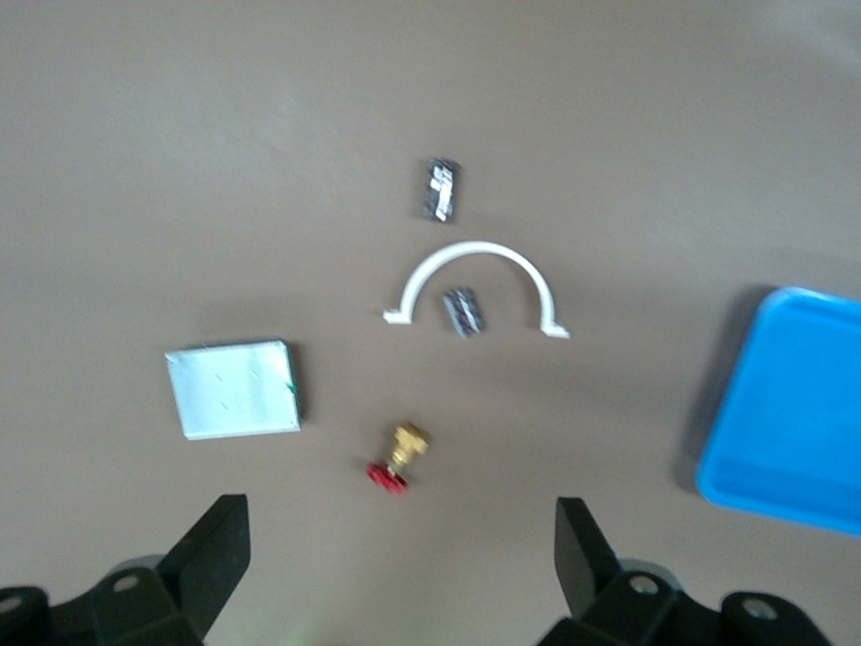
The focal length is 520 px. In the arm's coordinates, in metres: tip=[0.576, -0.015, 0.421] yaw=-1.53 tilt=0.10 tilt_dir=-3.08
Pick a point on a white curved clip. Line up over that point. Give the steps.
White curved clip: at (398, 316)
Spot straight below the gripper: (424, 314)
Gap right in the picture ≈ -0.028 m
Gap up in the picture ≈ 0.001 m
Picture right, in the arm's axes = (cos(yaw), sin(yaw)) = (cos(-1.53), sin(-1.53)) = (0.041, -0.999)
Picture up, in the arm's axes = (-sin(yaw), cos(yaw)) = (0.999, 0.041)
Move = gap right · picture right + gap up · picture up = -0.028 · (0.041, -0.999) + 0.001 · (0.999, 0.041) = (0.000, 0.028) m
Goal = tip + move = (0.576, -0.015) + (0.000, 0.028) = (0.576, 0.013) m
Length of the move = √(0.000² + 0.028²) = 0.028 m
Lined up before the move (within 0.02 m)? 0.028 ≥ 0.02, so no
